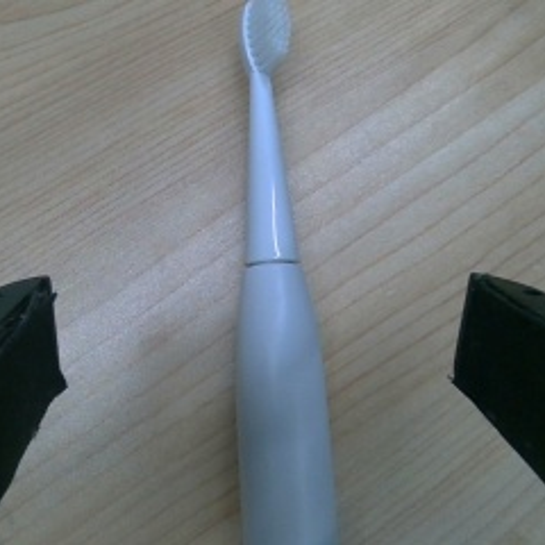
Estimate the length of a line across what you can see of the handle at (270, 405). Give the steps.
True span: about 2.4 cm
Edges: (236, 407), (325, 402)
Apparent span = sqrt((325 - 236)^2 + (407 - 402)^2) = 89 px
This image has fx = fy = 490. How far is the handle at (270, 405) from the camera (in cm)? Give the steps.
Depth = focal length * true span / apparent span = 490 * 2.4 / 89 = 13.2 cm
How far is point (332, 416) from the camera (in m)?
0.15
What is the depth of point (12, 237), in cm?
16.1
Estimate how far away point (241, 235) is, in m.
0.15
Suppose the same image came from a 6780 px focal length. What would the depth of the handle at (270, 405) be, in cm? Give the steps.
Depth = focal length * true span / apparent span = 6780 * 2.4 / 89 = 182.8 cm
